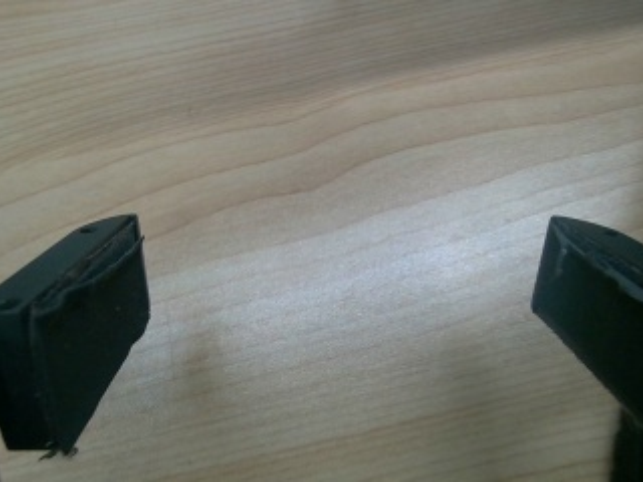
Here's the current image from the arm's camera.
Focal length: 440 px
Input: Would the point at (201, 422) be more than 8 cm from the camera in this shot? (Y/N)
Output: Y
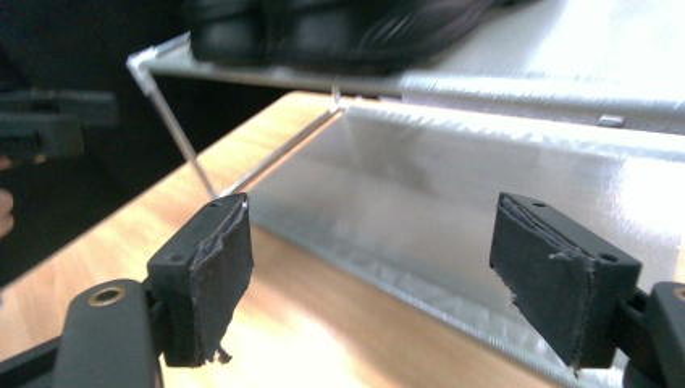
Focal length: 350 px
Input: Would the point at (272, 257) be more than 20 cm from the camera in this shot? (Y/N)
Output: Y
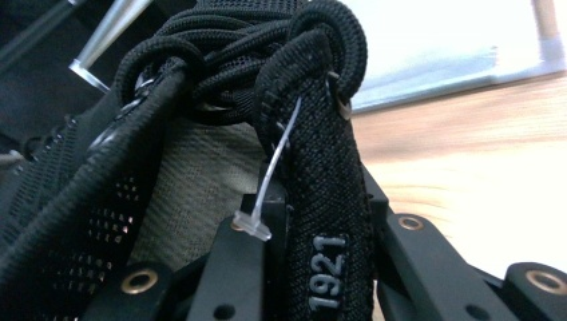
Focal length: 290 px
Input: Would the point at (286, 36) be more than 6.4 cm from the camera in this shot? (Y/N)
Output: Y
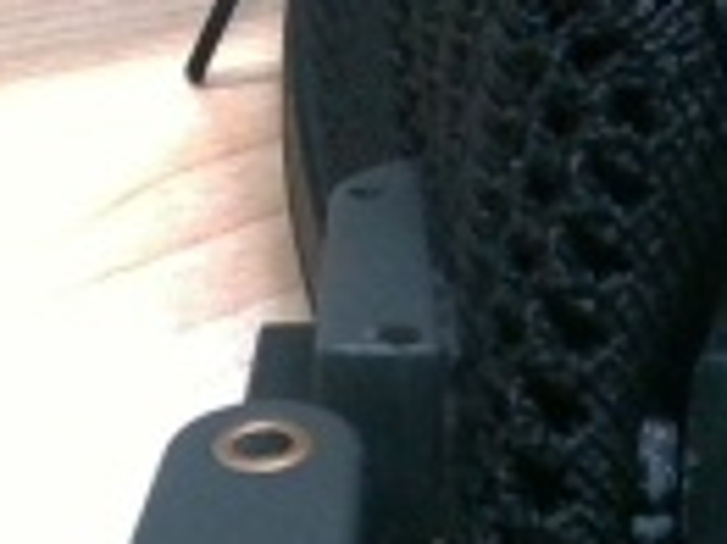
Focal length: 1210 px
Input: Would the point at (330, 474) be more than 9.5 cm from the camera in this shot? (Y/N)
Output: N
